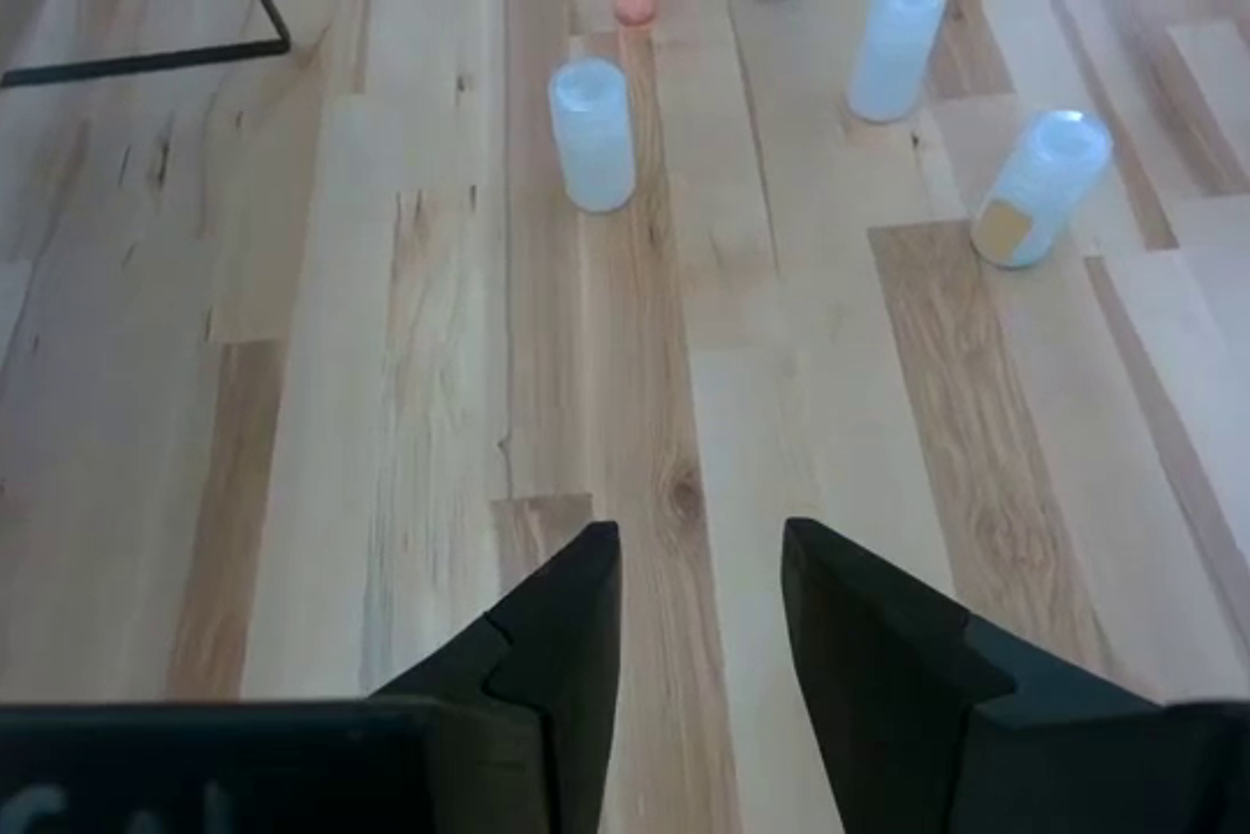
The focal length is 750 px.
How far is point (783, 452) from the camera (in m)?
0.30
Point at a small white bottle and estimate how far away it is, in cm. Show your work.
Position in the image: (591, 89)
Edges: (586, 58), (599, 211)
Span in pixels = sqrt((599 - 586)^2 + (211 - 58)^2) = 154 px
Actual span: about 6.5 cm
Depth = focal length * actual span / span in pixels = 750 * 6.5 / 154 = 31.7 cm
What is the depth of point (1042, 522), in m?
0.28
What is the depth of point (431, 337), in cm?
33.0
